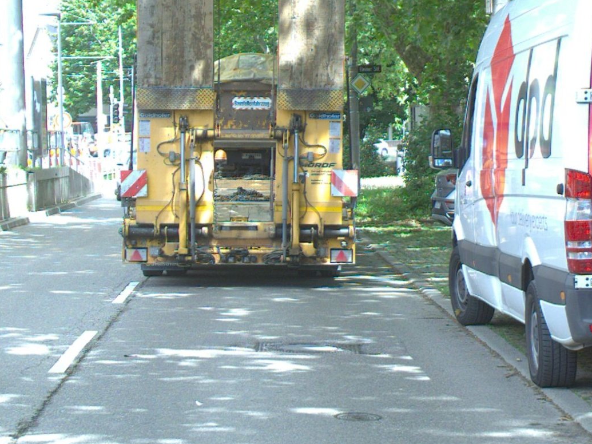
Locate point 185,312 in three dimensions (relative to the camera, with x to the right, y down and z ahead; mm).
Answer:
(-1037, 834, 18324)

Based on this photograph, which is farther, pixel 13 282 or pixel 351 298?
pixel 13 282

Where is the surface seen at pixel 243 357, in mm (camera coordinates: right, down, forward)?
(-382, 975, 14246)

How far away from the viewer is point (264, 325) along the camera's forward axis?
17.2m

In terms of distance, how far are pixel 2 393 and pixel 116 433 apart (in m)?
1.80

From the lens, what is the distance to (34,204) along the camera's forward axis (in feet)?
132

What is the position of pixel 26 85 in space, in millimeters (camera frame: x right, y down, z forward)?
(-5781, -2902, 41818)

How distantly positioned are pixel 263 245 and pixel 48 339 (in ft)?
18.5

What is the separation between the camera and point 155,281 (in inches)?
887

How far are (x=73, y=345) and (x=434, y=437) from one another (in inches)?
204

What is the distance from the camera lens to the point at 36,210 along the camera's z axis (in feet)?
132

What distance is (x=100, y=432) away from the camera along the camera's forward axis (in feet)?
34.9

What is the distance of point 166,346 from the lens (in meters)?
15.2

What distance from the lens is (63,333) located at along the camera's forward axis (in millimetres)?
16240

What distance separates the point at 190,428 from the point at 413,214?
28.0m

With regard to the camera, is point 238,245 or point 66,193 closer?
point 238,245

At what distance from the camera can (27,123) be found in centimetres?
4184

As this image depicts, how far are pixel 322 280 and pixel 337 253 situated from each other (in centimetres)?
187

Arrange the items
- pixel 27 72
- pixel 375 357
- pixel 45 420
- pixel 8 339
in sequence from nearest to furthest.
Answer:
pixel 45 420 < pixel 375 357 < pixel 8 339 < pixel 27 72

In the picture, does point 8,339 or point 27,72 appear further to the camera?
point 27,72

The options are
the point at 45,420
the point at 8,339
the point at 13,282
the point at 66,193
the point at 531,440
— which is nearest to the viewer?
the point at 531,440

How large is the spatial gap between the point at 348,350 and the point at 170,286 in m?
6.61

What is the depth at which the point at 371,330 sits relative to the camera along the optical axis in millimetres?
16577
